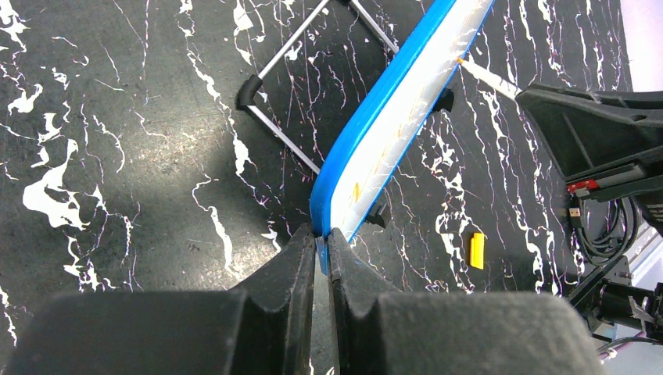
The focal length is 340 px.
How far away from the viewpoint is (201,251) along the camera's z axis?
0.836 feet

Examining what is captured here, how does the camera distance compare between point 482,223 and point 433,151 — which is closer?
point 433,151

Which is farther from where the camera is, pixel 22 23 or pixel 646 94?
pixel 646 94

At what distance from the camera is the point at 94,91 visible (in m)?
0.222

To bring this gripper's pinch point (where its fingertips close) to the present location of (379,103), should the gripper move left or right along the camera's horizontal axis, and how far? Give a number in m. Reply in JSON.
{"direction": "right", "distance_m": 0.018}

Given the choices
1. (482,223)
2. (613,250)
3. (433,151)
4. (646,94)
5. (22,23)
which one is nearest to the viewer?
(22,23)

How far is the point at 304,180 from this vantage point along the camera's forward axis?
29.5 cm

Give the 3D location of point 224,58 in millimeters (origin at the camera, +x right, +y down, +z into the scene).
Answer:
(-78, -103, 262)

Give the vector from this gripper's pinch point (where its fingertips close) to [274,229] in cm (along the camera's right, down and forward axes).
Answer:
(-4.0, 1.4, 13.3)

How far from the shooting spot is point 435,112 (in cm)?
36.9

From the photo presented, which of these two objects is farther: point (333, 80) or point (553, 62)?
point (553, 62)

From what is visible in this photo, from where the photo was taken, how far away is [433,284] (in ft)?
1.215

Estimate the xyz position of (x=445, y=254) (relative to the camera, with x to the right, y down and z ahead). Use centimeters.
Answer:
(13.4, 7.1, 37.8)

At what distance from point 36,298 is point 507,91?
38.0 centimetres

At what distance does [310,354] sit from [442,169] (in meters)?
0.233

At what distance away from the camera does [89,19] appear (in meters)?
0.220

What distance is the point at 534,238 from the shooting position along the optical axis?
0.461m

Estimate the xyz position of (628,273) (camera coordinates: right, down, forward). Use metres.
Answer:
(0.521, 0.142, 0.572)

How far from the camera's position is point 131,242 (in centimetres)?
23.3

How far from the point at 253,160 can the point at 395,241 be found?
6.50 inches

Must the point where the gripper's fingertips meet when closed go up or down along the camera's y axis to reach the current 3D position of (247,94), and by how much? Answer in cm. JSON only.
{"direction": "up", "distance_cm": 9.4}

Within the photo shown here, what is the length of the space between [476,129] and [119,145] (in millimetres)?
367

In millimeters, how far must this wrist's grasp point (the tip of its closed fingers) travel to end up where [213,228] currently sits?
138

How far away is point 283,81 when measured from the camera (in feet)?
0.935

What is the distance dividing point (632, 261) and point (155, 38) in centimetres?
80.4

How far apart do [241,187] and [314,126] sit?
0.084 metres

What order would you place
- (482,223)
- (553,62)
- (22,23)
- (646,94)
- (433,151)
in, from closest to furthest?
1. (22,23)
2. (646,94)
3. (433,151)
4. (482,223)
5. (553,62)
